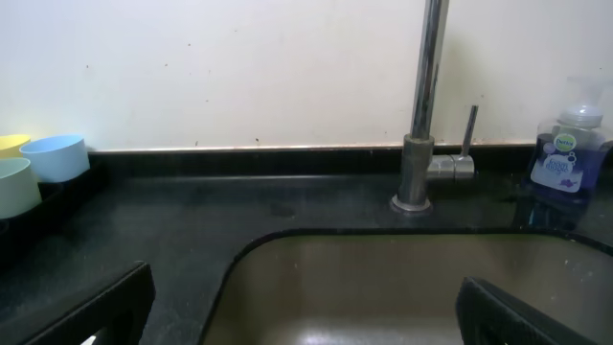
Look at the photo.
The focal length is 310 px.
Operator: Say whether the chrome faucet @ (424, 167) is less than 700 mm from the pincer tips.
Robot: yes
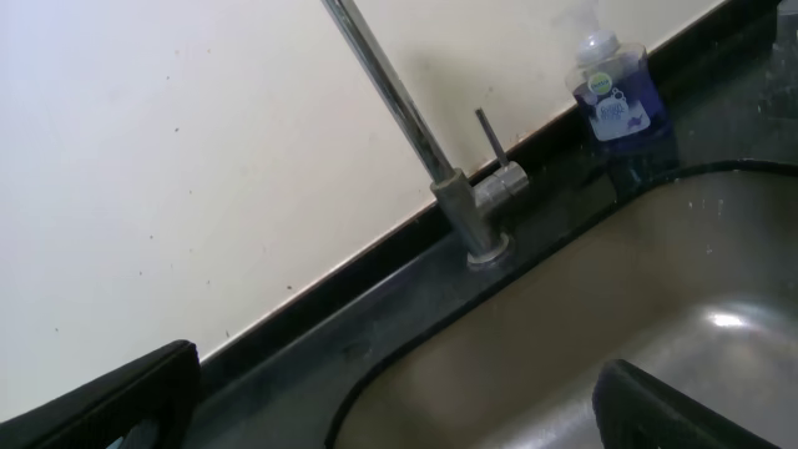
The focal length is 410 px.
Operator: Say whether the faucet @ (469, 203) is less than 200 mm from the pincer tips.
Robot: no
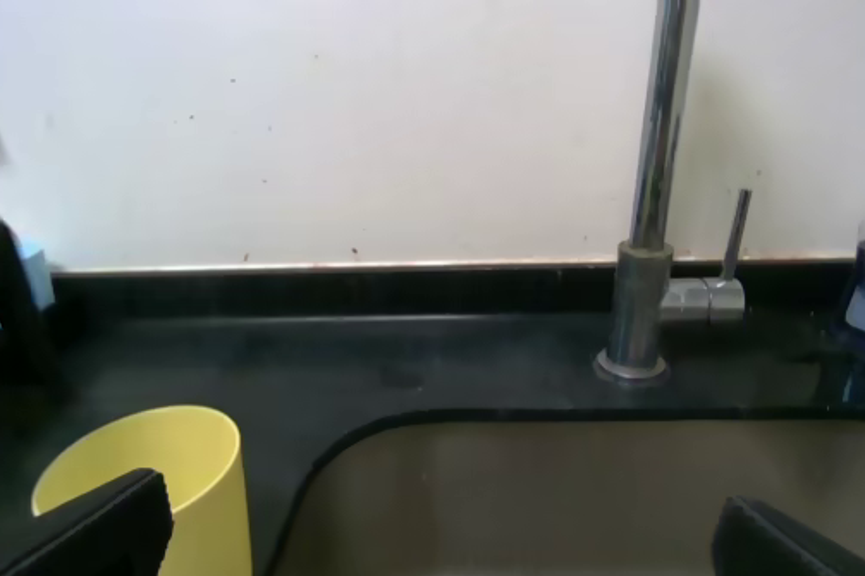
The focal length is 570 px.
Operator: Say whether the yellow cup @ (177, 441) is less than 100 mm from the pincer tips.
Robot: no
